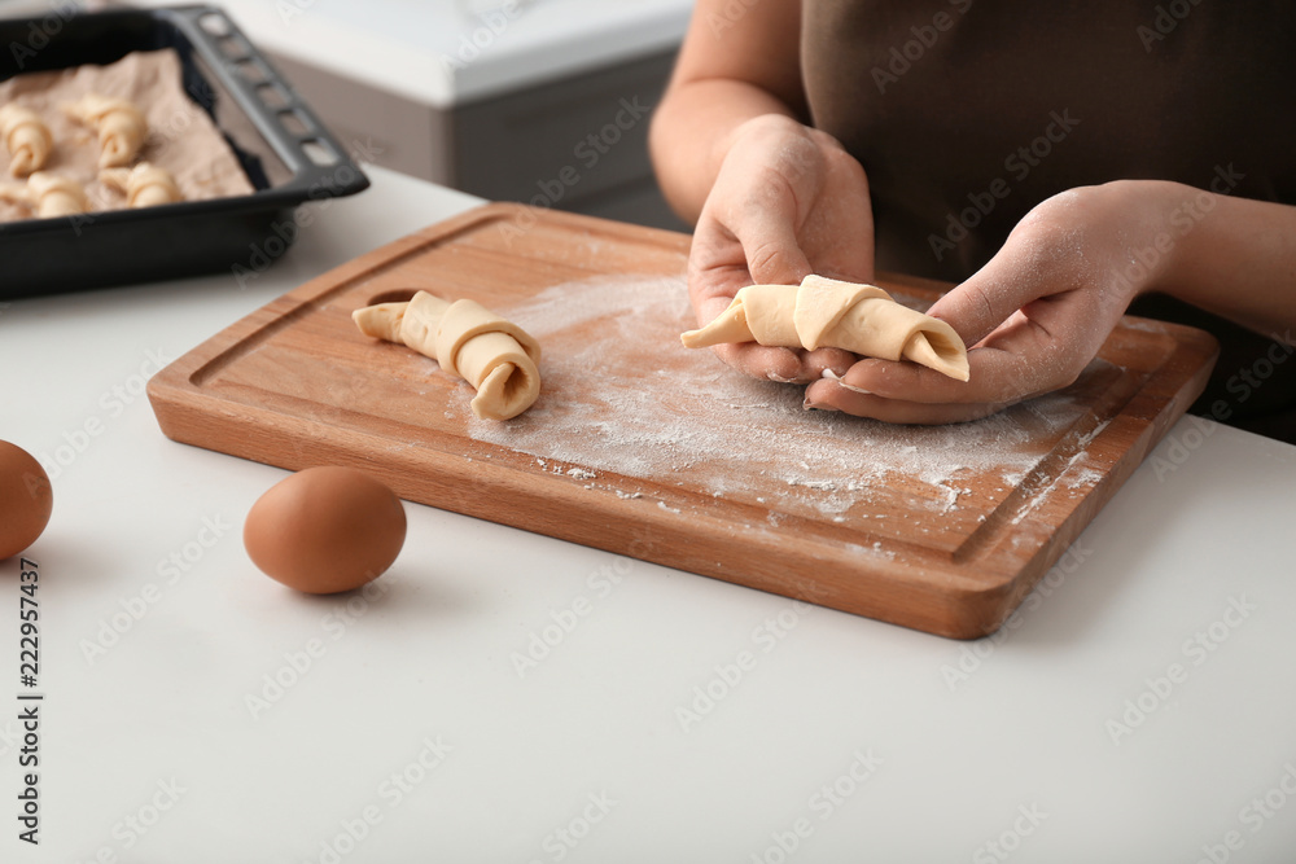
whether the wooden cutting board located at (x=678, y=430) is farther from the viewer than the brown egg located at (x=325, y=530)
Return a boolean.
True
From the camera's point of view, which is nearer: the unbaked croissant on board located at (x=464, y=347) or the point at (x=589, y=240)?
unbaked croissant on board located at (x=464, y=347)
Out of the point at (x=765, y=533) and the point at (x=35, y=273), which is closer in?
point at (x=765, y=533)
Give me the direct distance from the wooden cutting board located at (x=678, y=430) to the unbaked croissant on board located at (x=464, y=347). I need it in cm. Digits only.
9.5
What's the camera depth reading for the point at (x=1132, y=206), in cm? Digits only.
71.6
